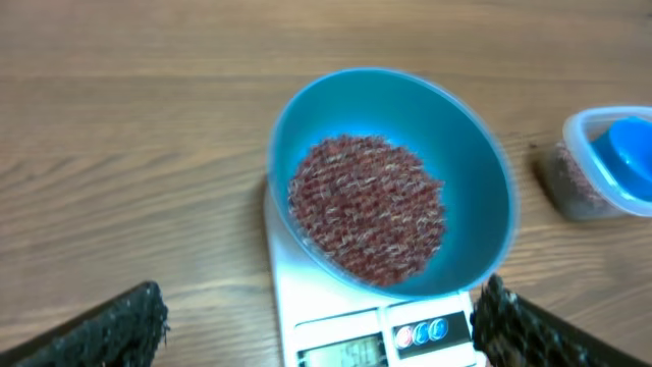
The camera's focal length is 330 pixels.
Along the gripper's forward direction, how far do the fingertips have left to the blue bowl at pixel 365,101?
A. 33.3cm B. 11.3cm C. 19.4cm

C

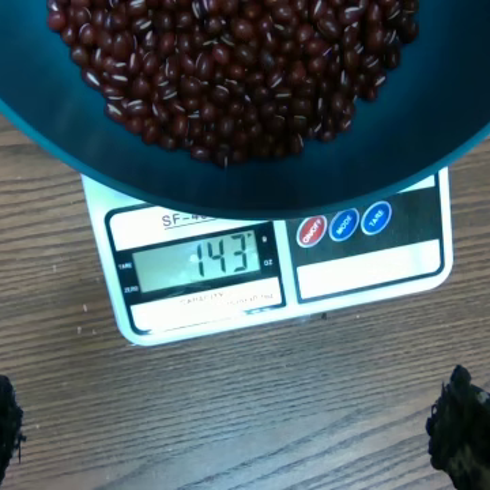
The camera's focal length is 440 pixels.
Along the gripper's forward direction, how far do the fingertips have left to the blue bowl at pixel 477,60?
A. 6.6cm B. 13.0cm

A

